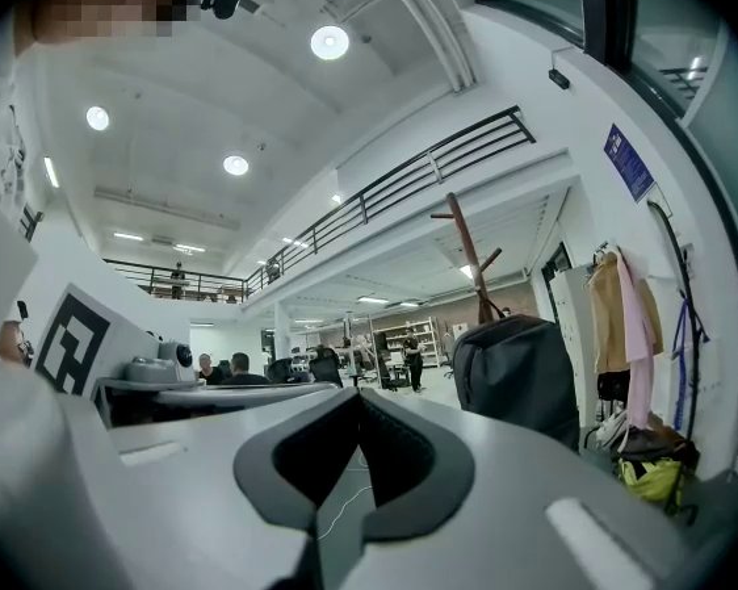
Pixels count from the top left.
Q1. What's the distance to point column 405, row 210 from the camera position? Report lengths in metres.
A1. 2.40

Q2. For this image, determine the depth of point column 385, row 167. Report lengths in metres.
A2. 3.09

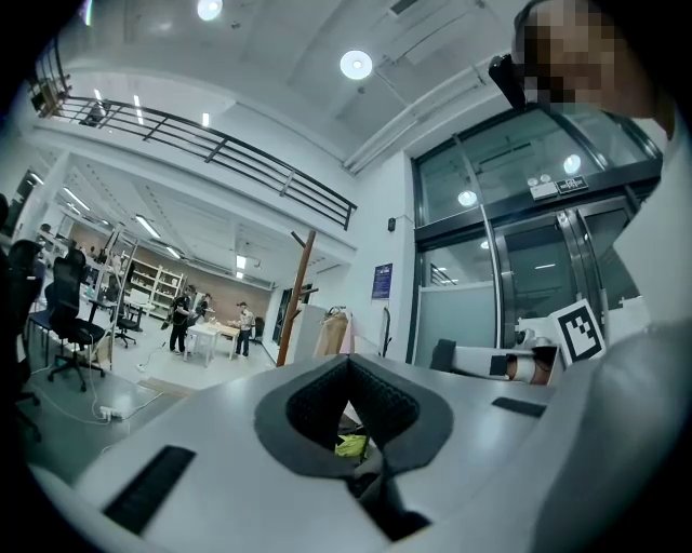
Q3. What's the distance to point column 332, row 208 from the camera position? Report lengths in metres.
A3. 3.00

Q4. For this image, determine the depth of point column 304, row 153. Report lengths in metres.
A4. 2.87

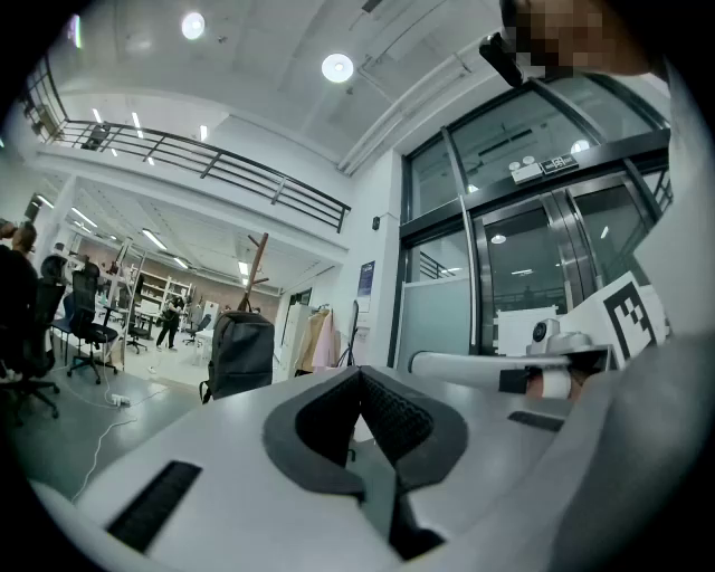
Q5. What's the distance to point column 332, row 275 from the camera position? Report lengths in metres.
A5. 3.28

Q6. For this image, determine the depth of point column 436, row 211. Report lengths in metres.
A6. 1.87

